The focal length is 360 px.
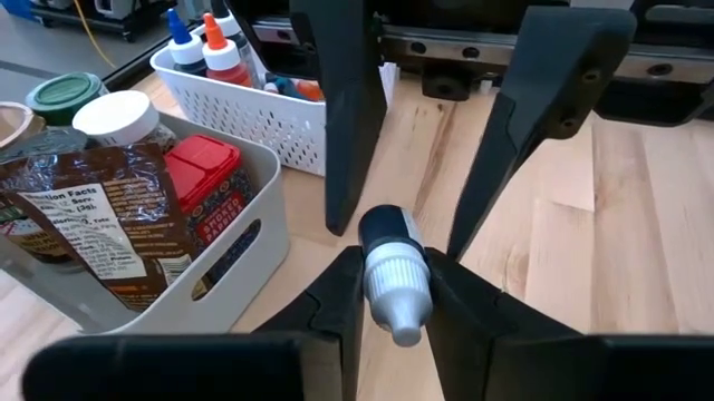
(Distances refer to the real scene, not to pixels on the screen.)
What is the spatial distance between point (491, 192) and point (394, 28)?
7.7 cm

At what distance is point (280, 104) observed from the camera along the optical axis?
269mm

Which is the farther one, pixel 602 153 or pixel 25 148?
pixel 602 153

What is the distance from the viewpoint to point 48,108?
221 mm

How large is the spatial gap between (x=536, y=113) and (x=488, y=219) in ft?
0.644

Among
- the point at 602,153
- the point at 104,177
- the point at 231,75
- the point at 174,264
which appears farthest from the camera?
the point at 602,153

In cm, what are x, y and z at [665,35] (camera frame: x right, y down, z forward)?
(9.8, -5.4, 11.5)

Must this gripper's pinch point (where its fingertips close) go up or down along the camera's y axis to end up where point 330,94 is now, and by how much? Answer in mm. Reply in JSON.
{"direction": "up", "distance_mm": 56}

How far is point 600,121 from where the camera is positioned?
0.368 metres

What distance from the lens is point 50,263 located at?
253 mm

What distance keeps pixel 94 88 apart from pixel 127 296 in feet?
0.455

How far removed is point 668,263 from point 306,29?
0.969ft

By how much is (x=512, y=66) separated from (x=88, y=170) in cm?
19.2

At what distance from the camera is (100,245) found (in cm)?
19.7

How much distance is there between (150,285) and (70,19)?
3271mm

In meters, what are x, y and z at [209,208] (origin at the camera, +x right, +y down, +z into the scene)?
(-0.090, 0.003, 0.216)

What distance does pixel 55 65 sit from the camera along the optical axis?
7.512 ft

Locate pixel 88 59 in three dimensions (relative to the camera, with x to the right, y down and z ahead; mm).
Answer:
(-1765, -939, 2323)

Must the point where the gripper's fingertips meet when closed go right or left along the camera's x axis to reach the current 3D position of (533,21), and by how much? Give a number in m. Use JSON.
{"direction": "right", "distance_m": 0.040}

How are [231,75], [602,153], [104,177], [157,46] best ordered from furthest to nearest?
[157,46]
[602,153]
[231,75]
[104,177]

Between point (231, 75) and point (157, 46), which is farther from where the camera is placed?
point (157, 46)

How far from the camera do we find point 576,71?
0.105m

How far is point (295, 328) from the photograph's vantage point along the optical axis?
0.061 m

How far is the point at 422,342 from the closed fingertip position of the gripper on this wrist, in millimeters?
140

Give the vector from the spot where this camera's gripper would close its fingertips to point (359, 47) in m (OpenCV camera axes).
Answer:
(-0.010, -0.071, 0.009)

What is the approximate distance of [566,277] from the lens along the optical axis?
0.254 metres

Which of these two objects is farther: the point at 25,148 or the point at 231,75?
the point at 231,75
